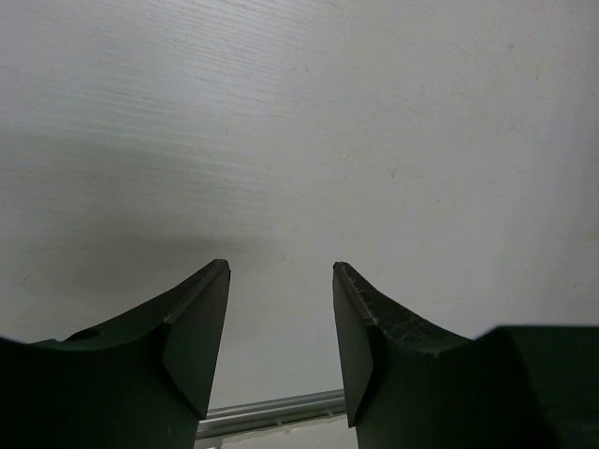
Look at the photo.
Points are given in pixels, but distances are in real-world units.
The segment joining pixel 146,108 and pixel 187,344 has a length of 136 millimeters.
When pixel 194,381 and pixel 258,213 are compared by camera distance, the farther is pixel 258,213.
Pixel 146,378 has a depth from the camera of 70 millimeters.
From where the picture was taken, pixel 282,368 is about 295 millimeters away.
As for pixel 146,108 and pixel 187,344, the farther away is pixel 146,108.
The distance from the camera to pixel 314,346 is 300 millimeters.
